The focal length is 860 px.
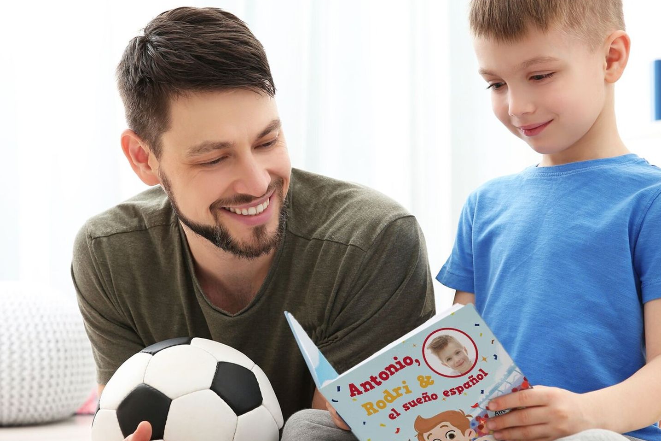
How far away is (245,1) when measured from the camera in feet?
8.25

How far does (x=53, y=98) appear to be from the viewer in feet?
7.98

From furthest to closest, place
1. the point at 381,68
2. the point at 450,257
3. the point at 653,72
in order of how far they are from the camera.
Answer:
the point at 653,72, the point at 381,68, the point at 450,257

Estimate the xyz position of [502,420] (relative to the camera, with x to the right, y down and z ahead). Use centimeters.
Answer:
(18, 21, 88)

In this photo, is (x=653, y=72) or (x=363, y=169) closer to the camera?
(x=363, y=169)

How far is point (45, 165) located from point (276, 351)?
1394mm

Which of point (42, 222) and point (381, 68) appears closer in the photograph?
point (42, 222)

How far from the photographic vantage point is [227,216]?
1206 millimetres

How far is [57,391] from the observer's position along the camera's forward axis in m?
2.16

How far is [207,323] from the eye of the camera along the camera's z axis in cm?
130

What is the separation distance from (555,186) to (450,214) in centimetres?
192

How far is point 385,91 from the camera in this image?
2880 millimetres

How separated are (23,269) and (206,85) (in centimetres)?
150

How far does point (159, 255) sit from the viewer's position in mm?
1329

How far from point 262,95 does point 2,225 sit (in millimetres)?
1464

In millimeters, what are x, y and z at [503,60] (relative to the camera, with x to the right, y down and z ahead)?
(215, -198, 1072)

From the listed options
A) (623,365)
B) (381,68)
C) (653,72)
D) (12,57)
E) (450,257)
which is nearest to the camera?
(623,365)

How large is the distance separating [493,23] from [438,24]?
1.99 meters

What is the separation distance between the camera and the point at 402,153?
9.49 feet

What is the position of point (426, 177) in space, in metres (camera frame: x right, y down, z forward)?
(0.33, -0.15, 2.96)

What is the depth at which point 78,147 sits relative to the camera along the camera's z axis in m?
2.43

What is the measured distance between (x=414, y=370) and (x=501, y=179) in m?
0.47

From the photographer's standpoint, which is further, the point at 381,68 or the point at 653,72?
the point at 653,72
